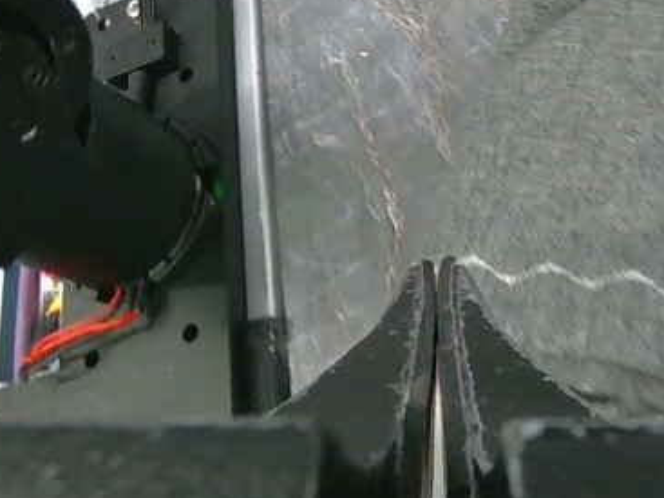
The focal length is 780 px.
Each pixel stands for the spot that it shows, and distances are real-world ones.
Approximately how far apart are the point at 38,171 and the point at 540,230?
13.1 centimetres

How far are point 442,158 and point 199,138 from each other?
90mm

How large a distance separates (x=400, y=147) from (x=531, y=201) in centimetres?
6.6

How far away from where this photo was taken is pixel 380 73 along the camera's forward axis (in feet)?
0.899

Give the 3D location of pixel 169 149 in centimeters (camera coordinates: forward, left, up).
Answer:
(26.2, 5.1, 3.3)

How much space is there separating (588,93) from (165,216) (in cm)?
13.8

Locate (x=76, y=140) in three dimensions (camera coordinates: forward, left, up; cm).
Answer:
(22.1, 6.7, 3.0)

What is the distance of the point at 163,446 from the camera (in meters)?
0.035

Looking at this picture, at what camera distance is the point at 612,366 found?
19.7 cm

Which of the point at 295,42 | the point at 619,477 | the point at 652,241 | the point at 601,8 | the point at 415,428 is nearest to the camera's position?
the point at 619,477

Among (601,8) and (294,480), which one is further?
(601,8)

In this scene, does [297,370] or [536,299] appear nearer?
[536,299]

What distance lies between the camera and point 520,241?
0.205 m

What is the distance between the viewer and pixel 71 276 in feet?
0.856

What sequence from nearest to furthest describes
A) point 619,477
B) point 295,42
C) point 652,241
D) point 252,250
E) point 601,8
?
1. point 619,477
2. point 652,241
3. point 601,8
4. point 252,250
5. point 295,42

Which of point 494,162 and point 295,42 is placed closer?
point 494,162

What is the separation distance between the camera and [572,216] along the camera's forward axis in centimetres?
20.0

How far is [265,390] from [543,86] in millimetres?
128

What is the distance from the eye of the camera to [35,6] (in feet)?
0.618

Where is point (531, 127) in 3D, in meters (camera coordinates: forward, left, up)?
(0.214, -0.056, 0.034)

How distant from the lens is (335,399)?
0.085 metres

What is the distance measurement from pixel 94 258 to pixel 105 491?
0.737 ft

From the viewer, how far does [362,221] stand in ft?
0.855
